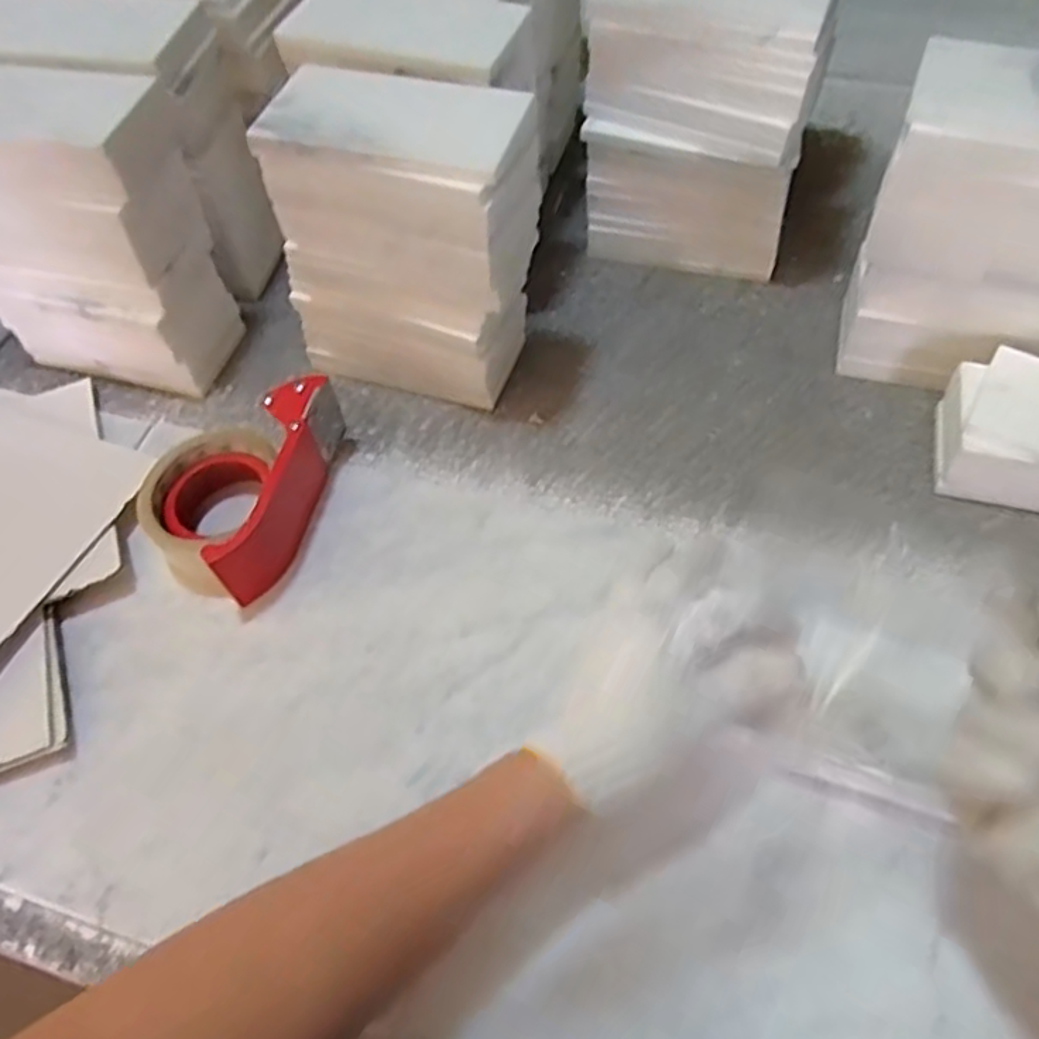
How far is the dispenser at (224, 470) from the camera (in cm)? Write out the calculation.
Opposite edges: (142, 528), (340, 405)
Actual span ≈ 14.9 cm
Span in the image = √((340 − 142)² + (528 − 405)²) = 233 px
Focal length ≈ 810 px
Distance from the camera = focal length × actual span / span in the image = 810 × 14.9 / 233 = 51.8 cm
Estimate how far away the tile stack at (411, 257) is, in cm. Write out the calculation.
Opposite edges: (394, 74), (394, 388)
Actual span ≈ 21.5 cm
Span in the image = 388 − 74 = 314 px
Distance from the camera = focal length × actual span / span in the image = 810 × 21.5 / 314 = 55.5 cm
